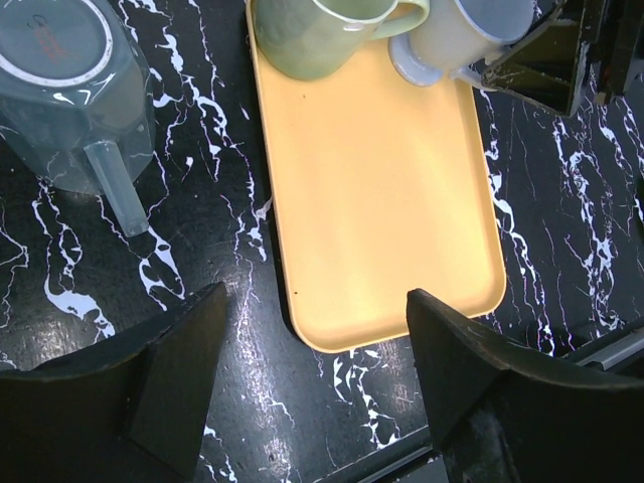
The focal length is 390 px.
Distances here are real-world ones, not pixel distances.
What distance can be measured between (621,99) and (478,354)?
1.990ft

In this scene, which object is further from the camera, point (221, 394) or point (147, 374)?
point (221, 394)

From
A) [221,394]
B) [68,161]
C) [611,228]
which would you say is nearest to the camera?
[68,161]

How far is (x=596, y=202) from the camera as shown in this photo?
1.547ft

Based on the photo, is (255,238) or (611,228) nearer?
(255,238)

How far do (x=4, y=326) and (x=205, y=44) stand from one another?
23.7 centimetres

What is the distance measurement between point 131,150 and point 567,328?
45.3 cm

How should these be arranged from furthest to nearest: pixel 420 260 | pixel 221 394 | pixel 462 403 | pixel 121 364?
1. pixel 420 260
2. pixel 221 394
3. pixel 462 403
4. pixel 121 364

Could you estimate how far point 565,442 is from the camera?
58 mm

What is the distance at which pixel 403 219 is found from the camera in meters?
0.353

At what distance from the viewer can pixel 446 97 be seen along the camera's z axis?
1.280ft

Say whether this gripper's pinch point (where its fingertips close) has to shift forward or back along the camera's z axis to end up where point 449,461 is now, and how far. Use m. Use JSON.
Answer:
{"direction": "back", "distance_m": 0.047}

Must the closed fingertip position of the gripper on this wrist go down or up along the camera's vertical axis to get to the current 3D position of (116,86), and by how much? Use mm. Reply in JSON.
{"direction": "up", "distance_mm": 90}

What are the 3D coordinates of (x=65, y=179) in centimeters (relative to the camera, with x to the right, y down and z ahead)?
(-15.3, -3.9, 23.0)

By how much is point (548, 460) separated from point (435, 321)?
54 mm

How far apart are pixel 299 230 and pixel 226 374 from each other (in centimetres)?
12.0

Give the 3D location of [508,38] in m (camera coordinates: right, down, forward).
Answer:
(0.140, -0.156, 0.292)

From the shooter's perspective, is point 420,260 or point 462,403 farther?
point 420,260

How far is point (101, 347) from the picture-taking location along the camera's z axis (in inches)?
3.34

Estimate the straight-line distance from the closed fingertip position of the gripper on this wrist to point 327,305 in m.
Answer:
0.168

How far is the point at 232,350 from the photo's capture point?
284mm

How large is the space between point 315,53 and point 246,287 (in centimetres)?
17.8

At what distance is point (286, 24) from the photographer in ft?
0.876

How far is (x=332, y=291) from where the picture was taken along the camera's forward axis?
0.317m

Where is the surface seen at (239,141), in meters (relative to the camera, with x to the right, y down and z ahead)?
(-0.065, -0.080, 0.303)

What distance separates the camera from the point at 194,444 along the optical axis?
11.0 cm

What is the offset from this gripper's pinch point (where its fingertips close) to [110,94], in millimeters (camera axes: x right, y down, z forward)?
(-93, -86, 23)
